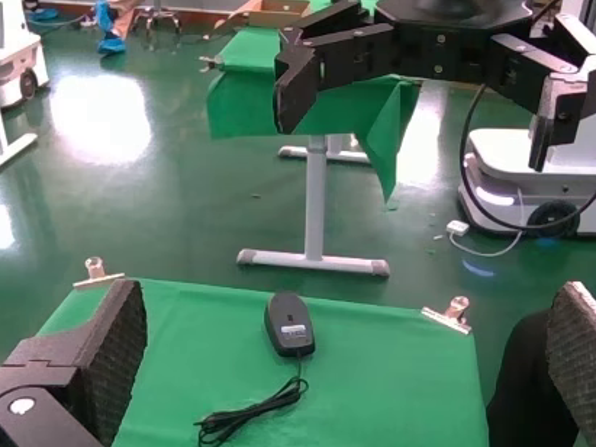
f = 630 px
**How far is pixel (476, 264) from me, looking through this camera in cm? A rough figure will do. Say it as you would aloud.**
two hundred eighteen centimetres

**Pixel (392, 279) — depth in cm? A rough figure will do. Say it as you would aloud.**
two hundred ten centimetres

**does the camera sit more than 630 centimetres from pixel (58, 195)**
no

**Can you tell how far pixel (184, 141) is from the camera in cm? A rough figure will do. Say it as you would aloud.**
three hundred thirteen centimetres

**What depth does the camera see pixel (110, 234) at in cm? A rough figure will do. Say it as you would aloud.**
two hundred forty centimetres

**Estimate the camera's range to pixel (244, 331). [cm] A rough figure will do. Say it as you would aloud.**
eighty-three centimetres

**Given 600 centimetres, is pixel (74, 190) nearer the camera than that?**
yes

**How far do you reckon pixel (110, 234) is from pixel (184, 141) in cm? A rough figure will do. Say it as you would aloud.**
eighty-seven centimetres

